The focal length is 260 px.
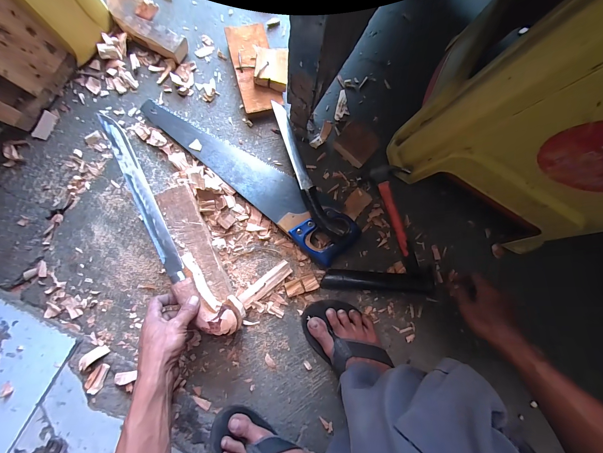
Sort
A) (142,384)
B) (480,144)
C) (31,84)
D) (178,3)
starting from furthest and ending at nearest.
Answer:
(178,3) > (31,84) > (480,144) > (142,384)

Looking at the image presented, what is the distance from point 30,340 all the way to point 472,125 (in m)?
0.808

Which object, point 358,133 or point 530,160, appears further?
point 358,133

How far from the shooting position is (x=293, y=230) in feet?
1.650

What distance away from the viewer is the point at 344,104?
548 millimetres

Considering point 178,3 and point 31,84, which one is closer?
point 31,84

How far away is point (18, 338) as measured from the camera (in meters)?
0.475

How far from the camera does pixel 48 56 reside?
1.539 feet

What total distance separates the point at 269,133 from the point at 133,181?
0.268 meters

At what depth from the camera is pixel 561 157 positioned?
0.319m

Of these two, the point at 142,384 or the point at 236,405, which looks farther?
the point at 236,405

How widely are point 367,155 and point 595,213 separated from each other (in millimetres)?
342

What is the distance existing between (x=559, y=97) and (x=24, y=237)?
33.10 inches

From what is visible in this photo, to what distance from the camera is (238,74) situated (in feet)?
1.680

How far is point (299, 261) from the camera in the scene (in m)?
0.532

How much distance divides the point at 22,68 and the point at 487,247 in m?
0.926

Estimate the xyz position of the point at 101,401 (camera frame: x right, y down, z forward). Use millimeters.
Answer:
(-371, 323, 484)

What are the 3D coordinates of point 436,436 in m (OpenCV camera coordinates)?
(0.075, 0.118, 0.147)

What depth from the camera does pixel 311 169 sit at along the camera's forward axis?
54.6 centimetres

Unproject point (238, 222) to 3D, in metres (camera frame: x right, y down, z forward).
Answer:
(-0.127, -0.009, 0.530)

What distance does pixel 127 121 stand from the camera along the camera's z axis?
0.523 m

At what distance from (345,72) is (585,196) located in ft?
1.480

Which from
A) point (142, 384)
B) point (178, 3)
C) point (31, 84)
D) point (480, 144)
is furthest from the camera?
point (178, 3)
